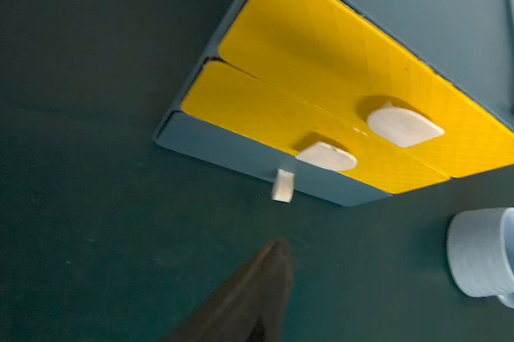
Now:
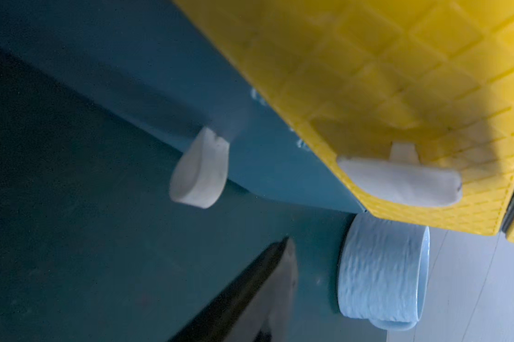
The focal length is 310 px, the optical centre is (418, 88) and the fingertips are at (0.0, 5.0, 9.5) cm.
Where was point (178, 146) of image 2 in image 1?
[272, 181]
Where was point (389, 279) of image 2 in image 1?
[483, 255]
